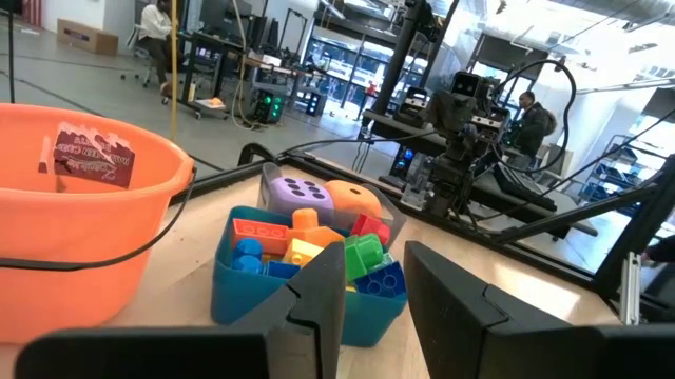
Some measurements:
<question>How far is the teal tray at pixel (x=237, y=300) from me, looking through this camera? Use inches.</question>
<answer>The depth is 11.6 in.</answer>
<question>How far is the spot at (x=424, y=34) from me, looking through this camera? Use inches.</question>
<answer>The depth is 46.6 in.</answer>
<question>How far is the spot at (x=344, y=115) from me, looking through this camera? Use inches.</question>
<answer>The depth is 200.1 in.</answer>
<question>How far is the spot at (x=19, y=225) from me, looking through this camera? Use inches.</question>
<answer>The depth is 6.7 in.</answer>
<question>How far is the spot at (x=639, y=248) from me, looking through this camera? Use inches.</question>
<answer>The depth is 25.5 in.</answer>
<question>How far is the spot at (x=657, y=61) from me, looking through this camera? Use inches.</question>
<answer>The depth is 160.8 in.</answer>
